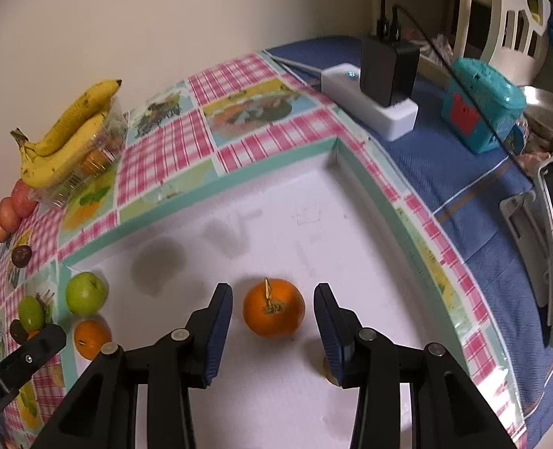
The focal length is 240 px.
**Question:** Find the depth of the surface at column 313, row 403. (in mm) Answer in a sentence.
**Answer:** The surface at column 313, row 403 sits about 116 mm away.

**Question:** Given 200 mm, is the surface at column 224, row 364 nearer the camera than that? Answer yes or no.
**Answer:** Yes.

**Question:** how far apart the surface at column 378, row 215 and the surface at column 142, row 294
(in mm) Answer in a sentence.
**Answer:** It comes to 190 mm.

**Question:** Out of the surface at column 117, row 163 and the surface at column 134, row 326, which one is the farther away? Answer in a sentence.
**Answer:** The surface at column 117, row 163 lies farther out.

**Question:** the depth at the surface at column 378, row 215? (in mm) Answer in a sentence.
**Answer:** The camera is 154 mm from the surface at column 378, row 215.

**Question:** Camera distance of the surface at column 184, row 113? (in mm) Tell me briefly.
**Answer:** 285 mm from the camera.

